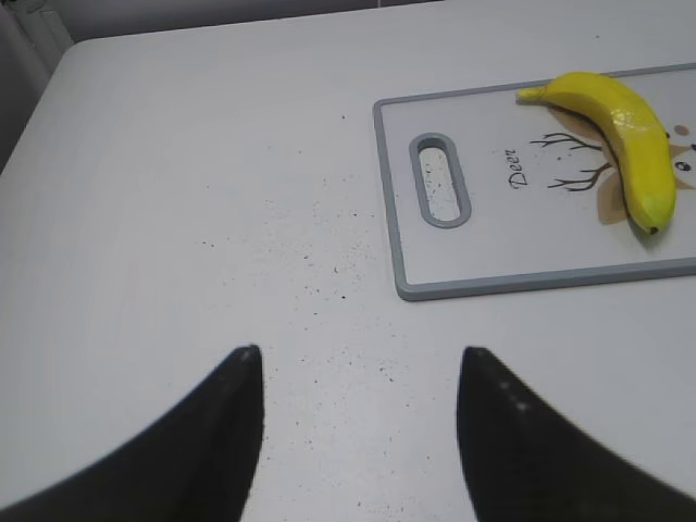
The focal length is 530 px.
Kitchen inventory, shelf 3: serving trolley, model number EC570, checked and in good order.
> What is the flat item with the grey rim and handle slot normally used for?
It looks like a cutting board, which is normally used for chopping food on.
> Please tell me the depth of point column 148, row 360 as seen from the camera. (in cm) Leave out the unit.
37.9
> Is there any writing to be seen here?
Yes, the word "Deer".
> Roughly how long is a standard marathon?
About 42 kilometres.
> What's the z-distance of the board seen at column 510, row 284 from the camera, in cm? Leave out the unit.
38.2
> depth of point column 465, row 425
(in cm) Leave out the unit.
11.2
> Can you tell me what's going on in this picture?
A yellow banana lies on a pale, grey-rimmed board with a deer design, on a speckled white surface, with two dark gripper fingers in the foreground.
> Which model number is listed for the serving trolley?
The serving trolley's model number is EC570.
